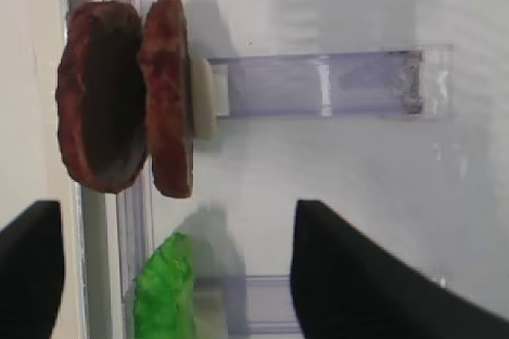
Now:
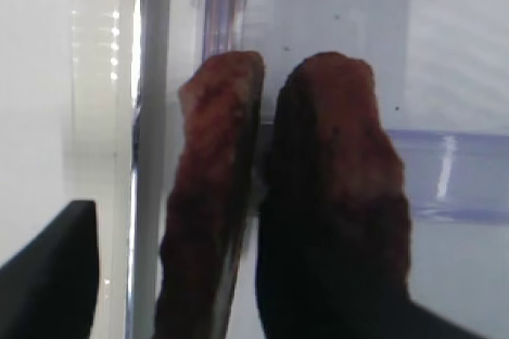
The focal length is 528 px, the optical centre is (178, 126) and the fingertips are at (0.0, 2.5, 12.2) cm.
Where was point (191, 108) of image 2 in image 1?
[69, 21]
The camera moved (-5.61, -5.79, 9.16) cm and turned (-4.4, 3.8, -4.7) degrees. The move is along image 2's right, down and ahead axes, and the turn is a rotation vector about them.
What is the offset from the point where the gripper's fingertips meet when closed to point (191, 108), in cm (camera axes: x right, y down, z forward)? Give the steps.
Match in image 1: (69, 21)
Lens distortion: small
Corrected for the turn = (69, 21) rotated by (4.4, -3.8, 4.7) degrees = (41, -34)
Disparity in x = 41 - 191 = -150 px
Pixels from centre = 41 - 178 = -137 px
Depth = (focal length × move right - pixels from centre × move ahead) / disparity = (528 × (-5.61) - (-137) × 9.16) / (-150) = (-2962.08 - (-1254.92)) / (-150) = -1707.16 / (-150) = 11.4 cm
Right of the camera = (x - centre x) × depth / focal length = (191 - 178) × 11.4 / 528 = 0.3 cm
Down from the camera = (y - centre y) × depth / focal length = (108 - 126) × 11.4 / 528 = -0.4 cm
From the fingertips = (right, down, depth) - fingertips = (0.3, -0.4, 11.4) - (0.0, 2.5, 12.2) = (0.3, -2.9, -0.8) cm
Between the fingers? no
